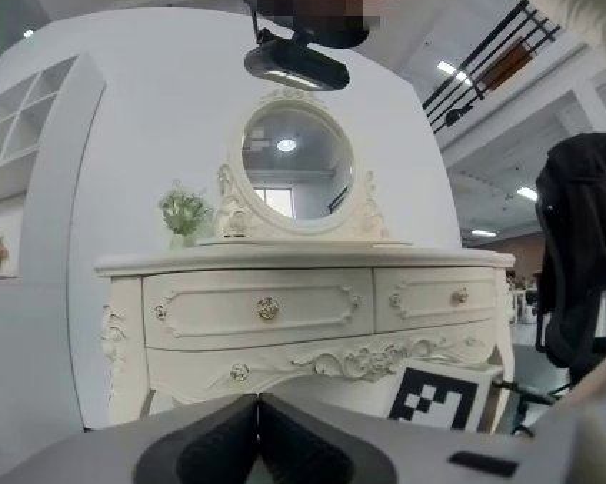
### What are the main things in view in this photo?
Dressing table, mirror, potted plant, black-and-white marker, black chair, gripper

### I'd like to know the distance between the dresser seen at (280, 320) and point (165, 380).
Just about 21.8cm.

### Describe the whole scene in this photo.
An ornate cream dressing table with carved details and a mirror stands against a white wall. A small green plant sits on top, and a black-and-white square marker is near the front on the right. The gripper's dark jaws fill the bottom edge, and a large indoor space with a railing above can be seen on the right.

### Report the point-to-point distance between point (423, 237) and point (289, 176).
~65.1cm

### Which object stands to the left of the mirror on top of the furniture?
A small plant with pale green leaves stands to the left of the mirror.

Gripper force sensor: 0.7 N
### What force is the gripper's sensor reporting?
The gripper's force sensor is reporting 0.7 N.

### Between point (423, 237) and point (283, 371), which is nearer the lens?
Point (283, 371) is nearer.

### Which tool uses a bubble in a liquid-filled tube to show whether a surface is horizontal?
A spirit level uses a bubble in a tube to show whether a surface is horizontal.

